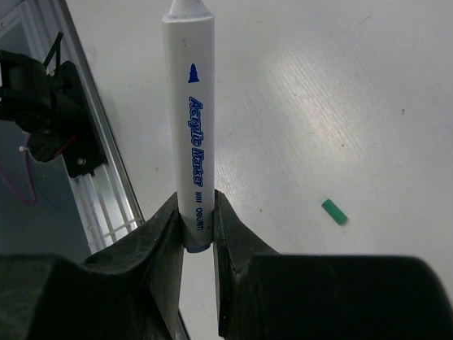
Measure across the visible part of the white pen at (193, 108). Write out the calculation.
Physical size ≈ 1.2 cm
Opposite edges: (170, 109), (213, 108)
Apparent size = √((213 − 170)² + (109 − 108)²) = 43 px
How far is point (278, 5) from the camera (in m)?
0.440
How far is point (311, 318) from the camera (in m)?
0.031
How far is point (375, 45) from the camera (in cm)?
38.7
